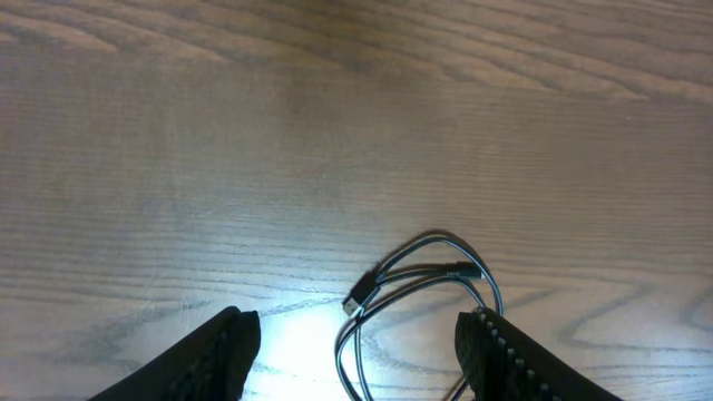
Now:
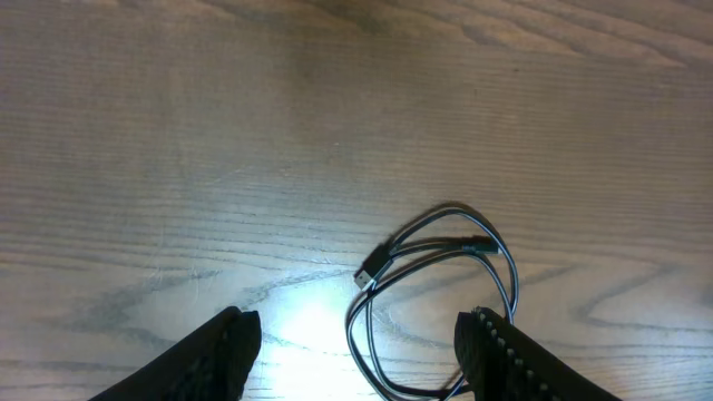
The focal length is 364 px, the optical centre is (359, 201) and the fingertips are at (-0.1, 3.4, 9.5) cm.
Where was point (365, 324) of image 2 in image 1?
[354, 351]
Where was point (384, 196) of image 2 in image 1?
[371, 225]
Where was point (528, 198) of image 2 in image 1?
[508, 225]
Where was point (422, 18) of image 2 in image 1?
[403, 58]
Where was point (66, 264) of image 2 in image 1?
[59, 297]
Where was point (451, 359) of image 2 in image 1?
[439, 384]
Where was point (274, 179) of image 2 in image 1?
[264, 211]
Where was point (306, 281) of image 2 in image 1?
[296, 309]
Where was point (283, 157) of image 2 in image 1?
[273, 190]
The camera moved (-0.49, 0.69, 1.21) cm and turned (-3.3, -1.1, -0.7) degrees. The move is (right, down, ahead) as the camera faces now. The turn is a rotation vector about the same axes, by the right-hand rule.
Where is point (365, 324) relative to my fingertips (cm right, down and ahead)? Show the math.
In image 1: (354, 351)
Lens distortion: small
With the camera's turn undone = (354, 351) rotated by (3.3, 1.1, 0.7) degrees = (359, 327)
Parallax in x = 359 - 365 = -6 px, too small to triangulate
Estimated depth ≈ 29.6 cm
Right of the camera = (x - centre x) × depth / focal length = (365 - 359) × 29.6 / 364 = 0.5 cm
Down from the camera = (y - centre y) × depth / focal length = (324 - 201) × 29.6 / 364 = 10.0 cm
Offset = (right, down, depth) - fingertips = (0.5, 10.0, 29.6) - (-0.1, 3.4, 9.5) = (0.6, 6.6, 20.1) cm
Between the fingers? no
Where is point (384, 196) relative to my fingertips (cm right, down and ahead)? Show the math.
In image 1: (371, 225)
Lens distortion: small
With the camera's turn undone = (371, 225) rotated by (3.3, 1.1, 0.7) degrees = (378, 204)
Parallax in y = 204 - 196 = 8 px, too small to triangulate
Estimated depth ≈ 28.2 cm
Right of the camera = (x - centre x) × depth / focal length = (384 - 359) × 28.2 / 364 = 1.9 cm
Down from the camera = (y - centre y) × depth / focal length = (196 - 201) × 28.2 / 364 = -0.4 cm
Offset = (right, down, depth) - fingertips = (1.9, -0.4, 28.2) - (-0.1, 3.4, 9.5) = (2.0, -3.8, 18.7) cm
Between the fingers? no
